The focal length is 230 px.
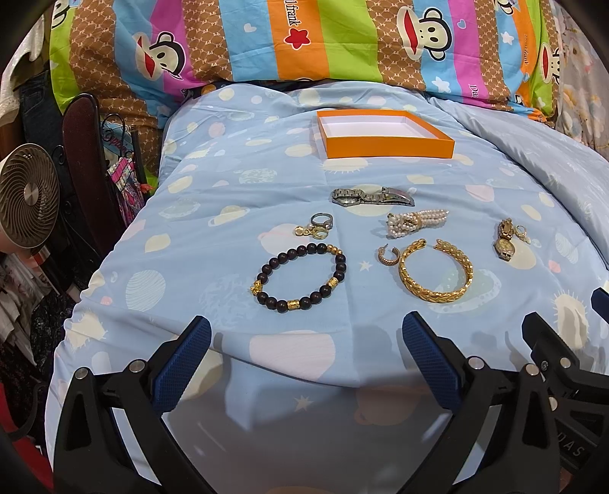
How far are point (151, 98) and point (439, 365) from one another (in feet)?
2.548

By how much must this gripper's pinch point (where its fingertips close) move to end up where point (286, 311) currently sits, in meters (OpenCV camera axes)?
(-0.012, 0.008, 0.021)

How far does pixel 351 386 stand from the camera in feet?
0.358

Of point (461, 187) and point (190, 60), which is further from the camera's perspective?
point (190, 60)

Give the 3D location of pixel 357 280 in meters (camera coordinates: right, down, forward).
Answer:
(0.037, 0.024, 0.163)

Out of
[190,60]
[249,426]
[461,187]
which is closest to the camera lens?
[249,426]

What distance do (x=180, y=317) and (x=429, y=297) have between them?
0.589 ft

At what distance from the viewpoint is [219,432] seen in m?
0.095

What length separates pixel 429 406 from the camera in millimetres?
92

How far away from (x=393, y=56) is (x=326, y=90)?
237 mm

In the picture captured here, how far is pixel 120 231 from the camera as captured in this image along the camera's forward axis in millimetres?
470

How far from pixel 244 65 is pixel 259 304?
2.087 feet

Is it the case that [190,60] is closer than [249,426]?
No

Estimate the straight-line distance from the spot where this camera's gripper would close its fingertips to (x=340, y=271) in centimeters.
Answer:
4.5

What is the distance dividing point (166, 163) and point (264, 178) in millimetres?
403

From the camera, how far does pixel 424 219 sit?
0.188 meters

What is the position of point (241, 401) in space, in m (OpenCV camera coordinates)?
(-0.036, 0.089, 0.110)

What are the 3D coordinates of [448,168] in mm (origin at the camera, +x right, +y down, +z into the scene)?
(202, -110, 271)

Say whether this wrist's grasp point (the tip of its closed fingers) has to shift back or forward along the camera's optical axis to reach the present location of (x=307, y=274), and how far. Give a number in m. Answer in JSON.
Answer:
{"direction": "forward", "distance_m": 0.043}

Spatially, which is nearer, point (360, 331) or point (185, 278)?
point (360, 331)

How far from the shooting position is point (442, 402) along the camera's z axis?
6.2 centimetres

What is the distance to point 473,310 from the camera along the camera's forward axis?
12.7 centimetres

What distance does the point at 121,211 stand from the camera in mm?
450

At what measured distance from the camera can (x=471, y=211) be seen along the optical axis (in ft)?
0.653

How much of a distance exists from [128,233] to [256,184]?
0.192 metres

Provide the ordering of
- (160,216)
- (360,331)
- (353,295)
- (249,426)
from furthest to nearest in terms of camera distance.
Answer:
(160,216), (353,295), (360,331), (249,426)

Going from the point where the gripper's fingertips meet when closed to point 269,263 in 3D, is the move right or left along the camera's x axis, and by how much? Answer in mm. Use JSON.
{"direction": "left", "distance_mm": 27}
